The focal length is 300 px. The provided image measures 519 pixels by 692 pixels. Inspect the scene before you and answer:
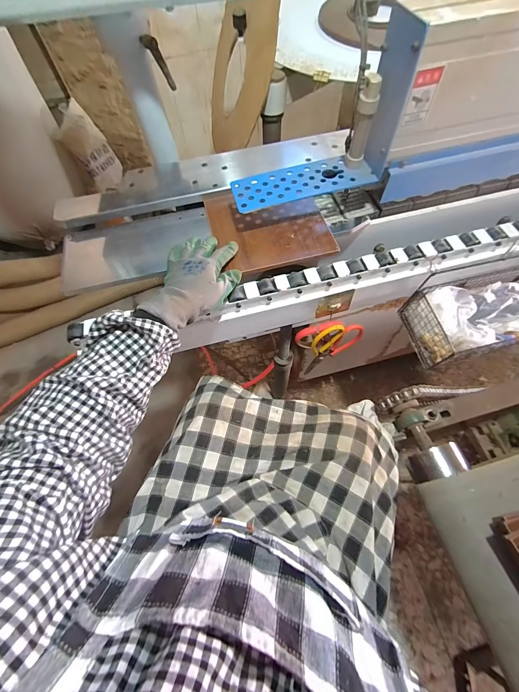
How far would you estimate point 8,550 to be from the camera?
8.05 inches

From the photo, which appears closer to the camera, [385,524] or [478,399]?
[385,524]

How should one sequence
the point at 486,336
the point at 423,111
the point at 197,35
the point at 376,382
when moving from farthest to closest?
the point at 197,35 → the point at 376,382 → the point at 486,336 → the point at 423,111

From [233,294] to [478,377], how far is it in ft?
4.517

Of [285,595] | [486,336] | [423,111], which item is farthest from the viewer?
[486,336]

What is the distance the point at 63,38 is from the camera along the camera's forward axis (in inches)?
49.49

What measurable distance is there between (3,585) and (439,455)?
0.643m

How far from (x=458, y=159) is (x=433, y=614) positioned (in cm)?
134.0

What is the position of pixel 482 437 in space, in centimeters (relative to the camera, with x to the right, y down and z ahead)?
(77.6, 32.1, 105.4)

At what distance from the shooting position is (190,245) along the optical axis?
18.36 inches

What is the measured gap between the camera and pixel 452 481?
544 millimetres

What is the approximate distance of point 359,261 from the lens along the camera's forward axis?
0.488m

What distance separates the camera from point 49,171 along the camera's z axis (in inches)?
53.64

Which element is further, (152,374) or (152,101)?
(152,101)

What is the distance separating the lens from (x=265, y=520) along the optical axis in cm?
47.0

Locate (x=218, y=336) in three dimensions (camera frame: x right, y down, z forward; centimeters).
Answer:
(-7.2, -1.7, 52.5)

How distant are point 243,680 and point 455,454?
552 mm

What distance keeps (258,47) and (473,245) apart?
811 millimetres

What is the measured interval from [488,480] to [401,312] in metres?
0.337

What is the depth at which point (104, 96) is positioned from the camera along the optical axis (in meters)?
1.458

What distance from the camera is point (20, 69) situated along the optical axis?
1.153 meters

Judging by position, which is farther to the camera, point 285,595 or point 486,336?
point 486,336

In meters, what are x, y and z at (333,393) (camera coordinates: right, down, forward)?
(0.327, 0.211, 1.341)
